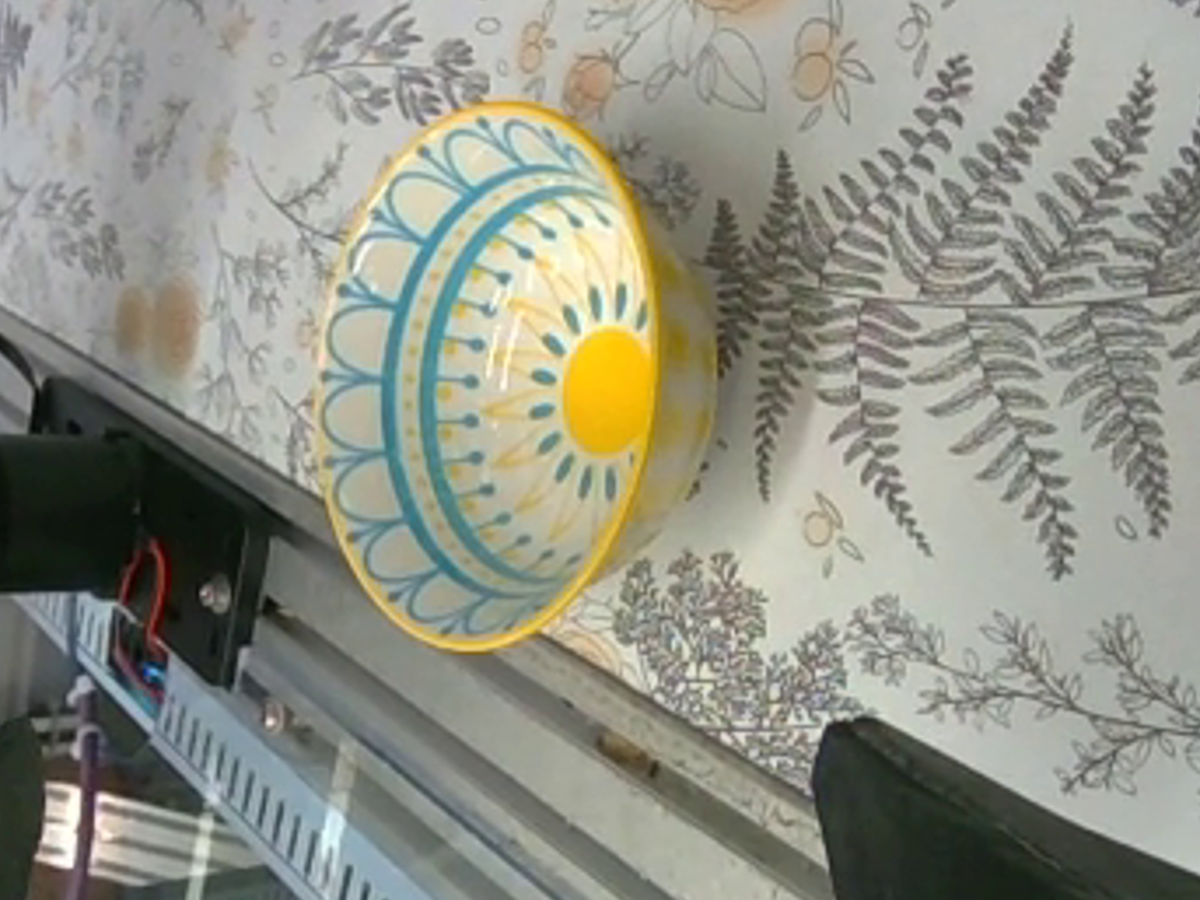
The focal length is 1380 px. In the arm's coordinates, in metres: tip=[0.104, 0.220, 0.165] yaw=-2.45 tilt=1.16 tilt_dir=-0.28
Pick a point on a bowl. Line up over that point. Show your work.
Bowl: pixel (512, 407)
Where the gripper would land: (1141, 656)
Gap right in the picture ≈ -0.157 m
Gap up in the picture ≈ 0.056 m
Picture right, in the arm's axes = (cos(yaw), sin(yaw)) = (cos(-2.45), sin(-2.45)) = (-0.770, -0.638)
Picture up, in the arm's axes = (-sin(yaw), cos(yaw)) = (0.638, -0.770)
Move = gap right · picture right + gap up · picture up = -0.157 · (-0.770, -0.638) + 0.056 · (0.638, -0.770) = (0.157, 0.057) m
Target = tip + move = (0.104, 0.220) + (0.157, 0.057) = (0.261, 0.277) m
Length of the move = √(0.157² + 0.057²) = 0.167 m
Lined up before the move (within 0.02 m)? 0.167 ≥ 0.02, so no
